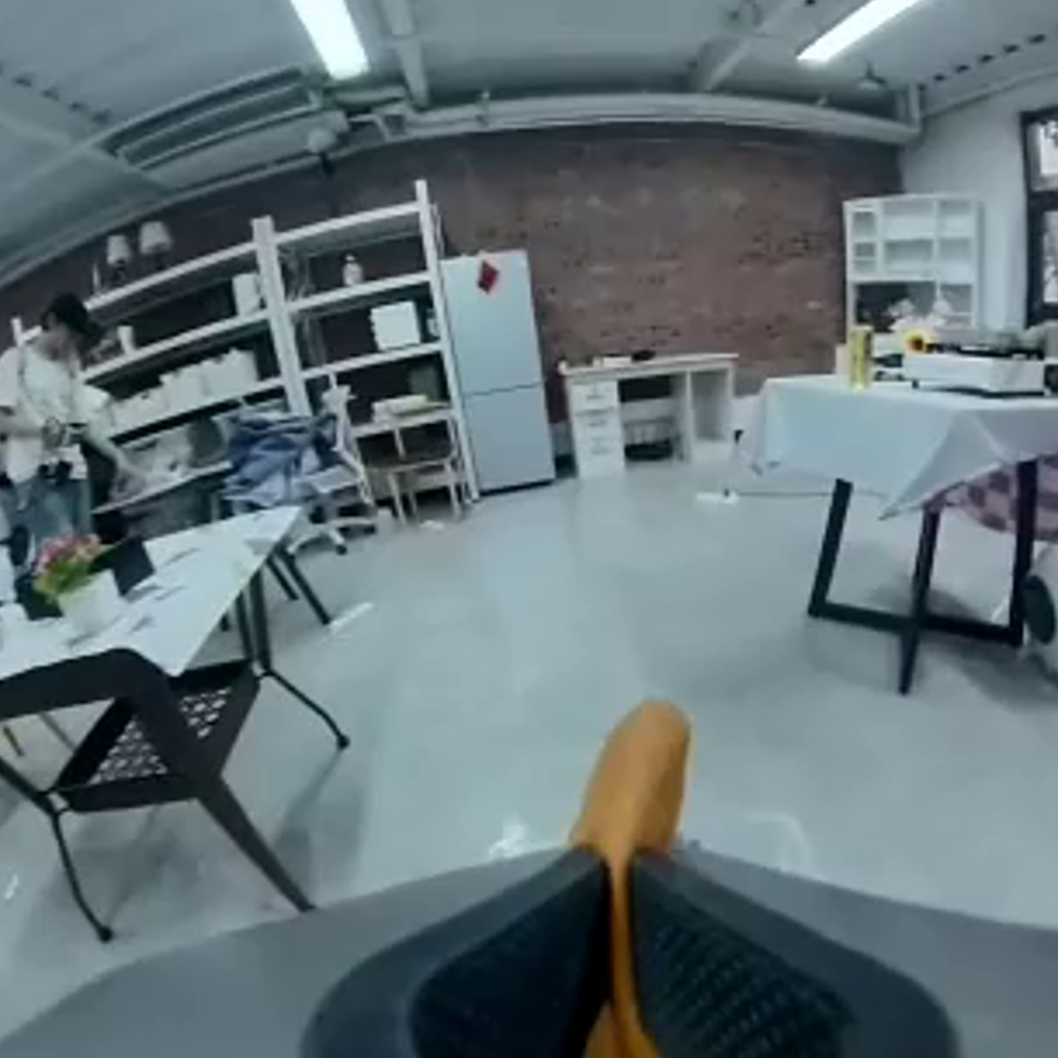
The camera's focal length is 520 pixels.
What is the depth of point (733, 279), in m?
3.768
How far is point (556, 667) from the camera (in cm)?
159.0
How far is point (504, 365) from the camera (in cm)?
318.8
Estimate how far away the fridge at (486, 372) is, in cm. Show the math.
Physical size: about 55.9 cm
Edges: (456, 377), (542, 365)
Size in pixels = sqrt((542 - 456)^2 + (377 - 365)^2) = 87 px
Distance from the camera = focal length * physical size / size in pixels = 520 * 55.9 / 87 = 334.1 cm
